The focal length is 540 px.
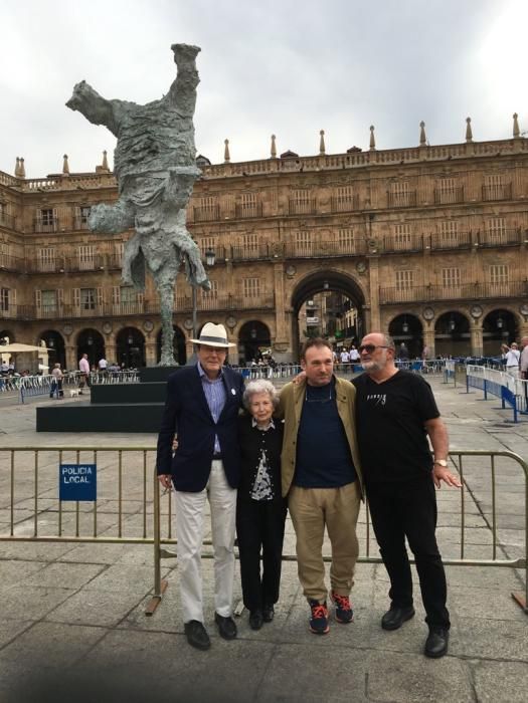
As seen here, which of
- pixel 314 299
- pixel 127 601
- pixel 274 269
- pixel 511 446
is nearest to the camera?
pixel 127 601

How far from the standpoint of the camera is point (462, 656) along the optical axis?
2635mm

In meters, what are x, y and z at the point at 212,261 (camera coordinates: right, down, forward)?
(-1.59, -2.79, 16.88)

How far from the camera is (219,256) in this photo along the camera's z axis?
32875 millimetres

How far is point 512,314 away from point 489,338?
1904 mm

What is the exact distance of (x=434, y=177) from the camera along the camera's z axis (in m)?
31.6

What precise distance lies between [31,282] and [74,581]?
34789 mm

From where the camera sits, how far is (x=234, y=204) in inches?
1303

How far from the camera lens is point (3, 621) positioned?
10.0ft

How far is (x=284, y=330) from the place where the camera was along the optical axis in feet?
106

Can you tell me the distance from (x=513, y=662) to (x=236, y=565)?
1857mm

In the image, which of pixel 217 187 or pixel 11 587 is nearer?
pixel 11 587

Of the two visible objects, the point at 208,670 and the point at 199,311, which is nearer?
the point at 208,670

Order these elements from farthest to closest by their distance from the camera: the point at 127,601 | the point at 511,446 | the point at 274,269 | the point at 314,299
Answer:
the point at 314,299
the point at 274,269
the point at 511,446
the point at 127,601

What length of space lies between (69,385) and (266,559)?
26.7 metres

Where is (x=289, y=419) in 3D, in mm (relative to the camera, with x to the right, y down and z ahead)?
(136, 366, 2938)

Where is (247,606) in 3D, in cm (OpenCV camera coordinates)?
(-9, 140, 298)

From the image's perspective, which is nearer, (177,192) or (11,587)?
(11,587)

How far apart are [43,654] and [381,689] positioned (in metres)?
1.63

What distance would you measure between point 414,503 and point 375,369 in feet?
2.41

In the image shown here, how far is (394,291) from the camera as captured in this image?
31875mm

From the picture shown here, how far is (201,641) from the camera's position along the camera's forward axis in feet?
9.00

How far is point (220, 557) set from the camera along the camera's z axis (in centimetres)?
296
